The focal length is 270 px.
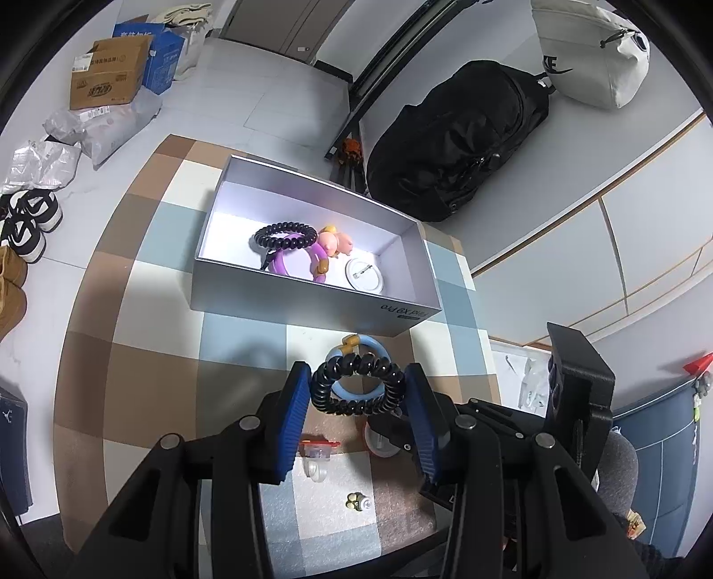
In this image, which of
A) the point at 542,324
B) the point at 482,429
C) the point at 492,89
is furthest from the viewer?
the point at 542,324

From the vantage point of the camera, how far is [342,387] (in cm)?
19.6

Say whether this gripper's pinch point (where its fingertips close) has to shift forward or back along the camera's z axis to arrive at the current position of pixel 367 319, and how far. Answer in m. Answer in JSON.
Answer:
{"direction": "forward", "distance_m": 0.079}

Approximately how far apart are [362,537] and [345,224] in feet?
0.867

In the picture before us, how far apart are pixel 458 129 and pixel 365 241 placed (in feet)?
1.053

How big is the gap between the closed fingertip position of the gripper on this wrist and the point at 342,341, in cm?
9.2

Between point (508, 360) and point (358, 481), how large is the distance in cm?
122.6

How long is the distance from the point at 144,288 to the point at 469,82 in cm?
60.1

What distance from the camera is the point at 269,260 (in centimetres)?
20.1

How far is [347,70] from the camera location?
65.02 inches

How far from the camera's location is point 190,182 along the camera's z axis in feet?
0.654

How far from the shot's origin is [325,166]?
40.22 inches

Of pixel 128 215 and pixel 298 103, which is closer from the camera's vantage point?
pixel 128 215

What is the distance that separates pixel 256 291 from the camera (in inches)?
6.03

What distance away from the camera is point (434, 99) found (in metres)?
0.440

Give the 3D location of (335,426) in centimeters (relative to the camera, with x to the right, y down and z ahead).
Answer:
(-1.5, 8.9, 18.6)

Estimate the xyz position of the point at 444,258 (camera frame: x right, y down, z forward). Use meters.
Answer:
(0.123, -0.063, 0.367)

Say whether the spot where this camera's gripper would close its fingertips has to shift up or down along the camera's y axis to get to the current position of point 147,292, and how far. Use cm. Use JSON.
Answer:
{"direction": "up", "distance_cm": 4.2}

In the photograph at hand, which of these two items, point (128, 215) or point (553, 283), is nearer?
point (128, 215)

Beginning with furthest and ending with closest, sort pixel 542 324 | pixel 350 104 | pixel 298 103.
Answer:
pixel 350 104 > pixel 298 103 > pixel 542 324

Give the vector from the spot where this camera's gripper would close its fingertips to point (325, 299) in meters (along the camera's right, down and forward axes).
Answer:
(-0.018, -0.037, 0.042)

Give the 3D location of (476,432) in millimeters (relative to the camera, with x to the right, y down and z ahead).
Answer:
(36, 39, 70)

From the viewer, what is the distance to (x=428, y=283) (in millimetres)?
226

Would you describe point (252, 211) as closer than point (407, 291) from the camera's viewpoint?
Yes

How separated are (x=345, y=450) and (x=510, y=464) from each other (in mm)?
145

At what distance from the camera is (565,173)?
0.335 metres

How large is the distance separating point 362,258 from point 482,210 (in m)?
0.373
